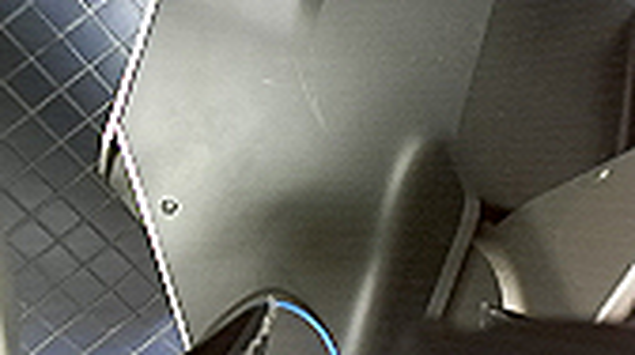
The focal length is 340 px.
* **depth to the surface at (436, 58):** 25 centimetres
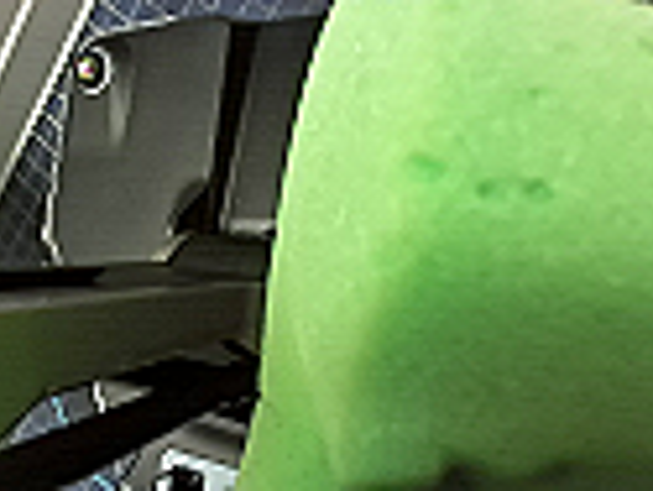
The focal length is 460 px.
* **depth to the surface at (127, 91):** 52 centimetres
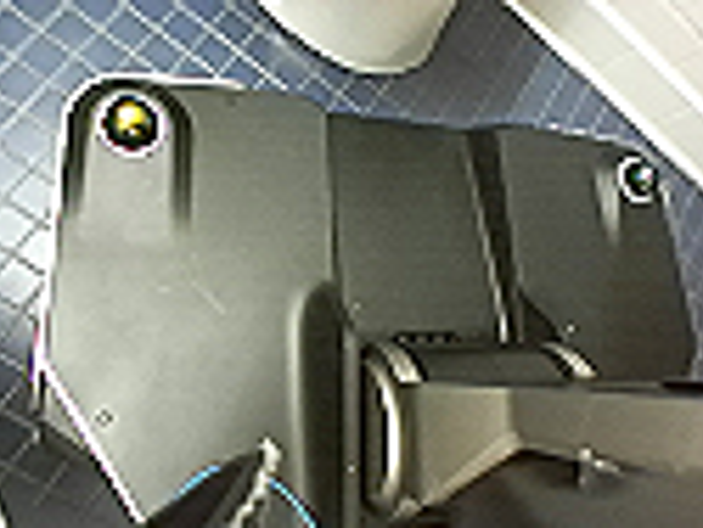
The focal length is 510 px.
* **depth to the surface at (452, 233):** 54 centimetres
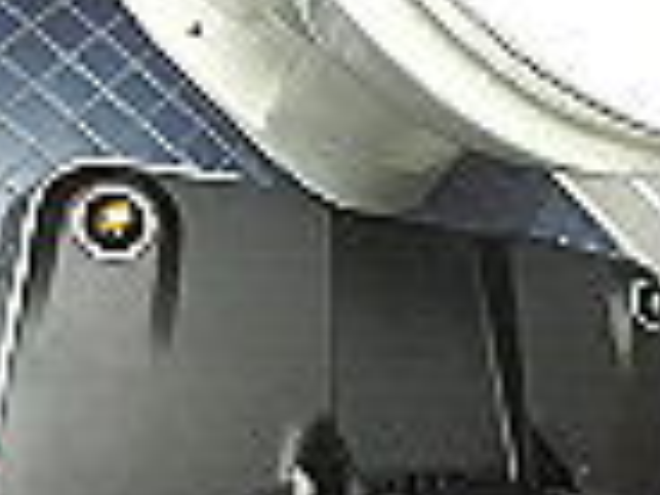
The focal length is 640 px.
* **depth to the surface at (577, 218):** 107 centimetres
